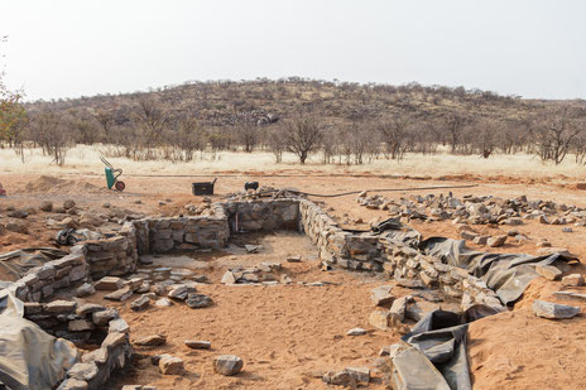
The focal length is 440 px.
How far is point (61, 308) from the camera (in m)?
5.344
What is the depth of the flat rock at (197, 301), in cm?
636.5
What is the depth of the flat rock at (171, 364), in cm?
441.8
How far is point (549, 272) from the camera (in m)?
5.697
